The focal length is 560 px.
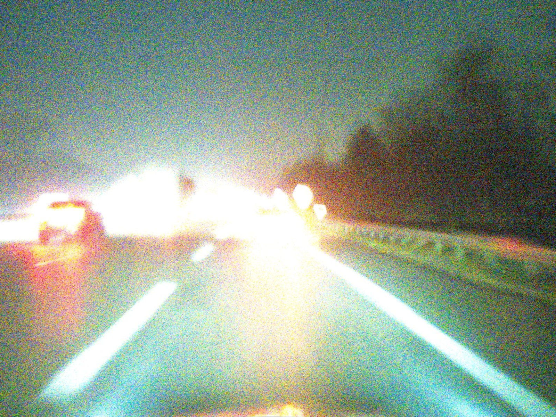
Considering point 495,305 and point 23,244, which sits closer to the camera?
point 495,305

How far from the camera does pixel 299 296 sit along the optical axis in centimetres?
971

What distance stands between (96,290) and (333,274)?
5.58 meters

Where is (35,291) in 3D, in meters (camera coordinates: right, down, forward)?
(-4.27, 1.40, 9.83)

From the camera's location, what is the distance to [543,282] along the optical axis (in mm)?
11220

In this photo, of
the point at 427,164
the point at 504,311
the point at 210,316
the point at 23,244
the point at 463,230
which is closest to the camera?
the point at 210,316

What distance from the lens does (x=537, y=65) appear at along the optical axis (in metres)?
15.4

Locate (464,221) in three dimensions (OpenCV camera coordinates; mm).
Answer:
(7734, 533, 23477)

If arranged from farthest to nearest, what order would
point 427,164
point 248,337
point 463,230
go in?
point 427,164 → point 463,230 → point 248,337

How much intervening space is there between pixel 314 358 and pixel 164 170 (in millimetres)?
37839

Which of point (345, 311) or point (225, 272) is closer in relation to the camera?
point (345, 311)

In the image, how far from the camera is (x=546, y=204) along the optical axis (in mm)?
18236

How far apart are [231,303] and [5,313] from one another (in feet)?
10.7

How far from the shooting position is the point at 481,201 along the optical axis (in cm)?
2298

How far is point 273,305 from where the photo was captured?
8705mm

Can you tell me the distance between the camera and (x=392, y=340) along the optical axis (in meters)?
6.62

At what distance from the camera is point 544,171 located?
1745 centimetres

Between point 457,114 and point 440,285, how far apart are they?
15565 millimetres

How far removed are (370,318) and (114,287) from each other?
16.4 feet

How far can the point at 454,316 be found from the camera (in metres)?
8.05

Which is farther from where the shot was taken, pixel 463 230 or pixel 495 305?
pixel 463 230

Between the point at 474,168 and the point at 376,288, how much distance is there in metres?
13.0

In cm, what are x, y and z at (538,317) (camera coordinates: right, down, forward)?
(367, 147, 797)
